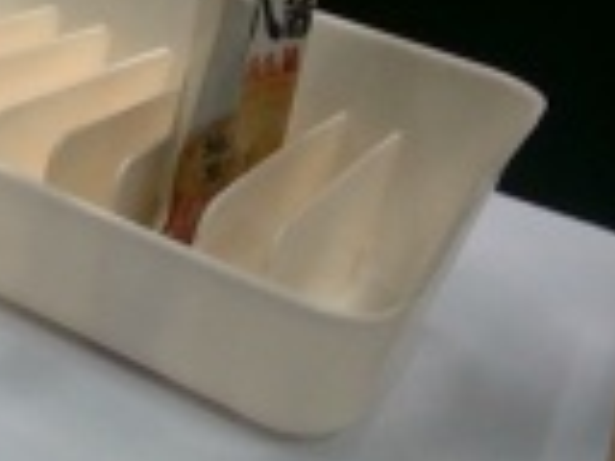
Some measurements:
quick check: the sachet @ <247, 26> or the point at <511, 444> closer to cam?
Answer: The sachet @ <247, 26>.
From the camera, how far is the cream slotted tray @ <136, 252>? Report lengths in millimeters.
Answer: 295 millimeters.
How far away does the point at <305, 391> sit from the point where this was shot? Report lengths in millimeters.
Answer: 299 millimeters.
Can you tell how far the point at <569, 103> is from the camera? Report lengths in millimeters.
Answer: 800 millimeters.
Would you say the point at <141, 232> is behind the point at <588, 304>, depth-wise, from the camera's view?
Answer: No.
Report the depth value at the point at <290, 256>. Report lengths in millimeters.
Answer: 312 millimeters.
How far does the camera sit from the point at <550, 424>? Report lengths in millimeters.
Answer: 369 millimeters.
